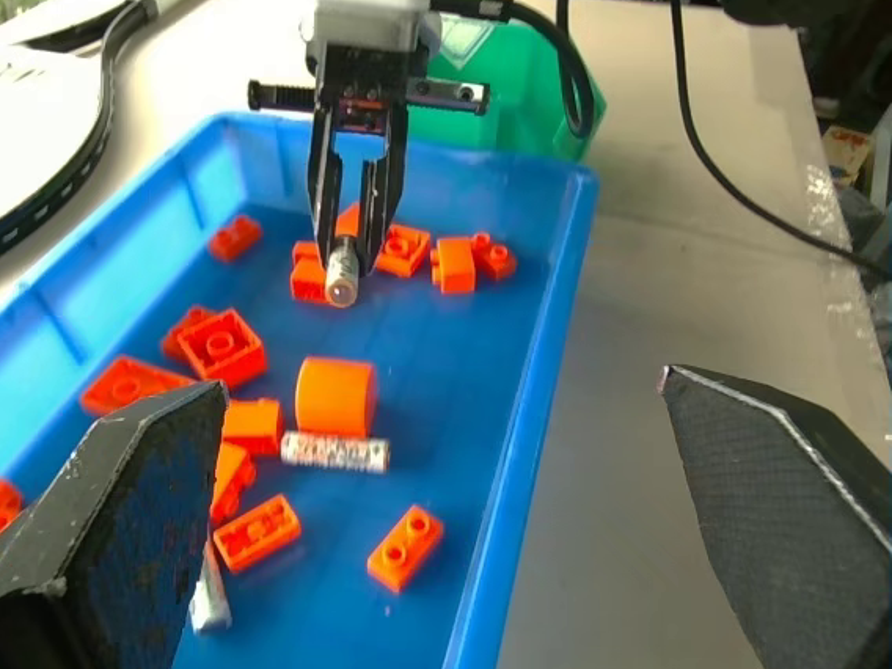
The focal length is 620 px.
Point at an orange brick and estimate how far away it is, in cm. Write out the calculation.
Location: (266, 530)
Opposite edges: (222, 554), (294, 513)
Size in the image = sqrt((294 - 222)^2 + (554 - 513)^2) = 83 px
True size: about 3.1 cm
Distance from the camera = focal length * true size / size in the image = 620 * 3.1 / 83 = 23.2 cm
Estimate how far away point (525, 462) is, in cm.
20.6
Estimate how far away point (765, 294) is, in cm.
34.3
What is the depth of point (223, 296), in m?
0.34
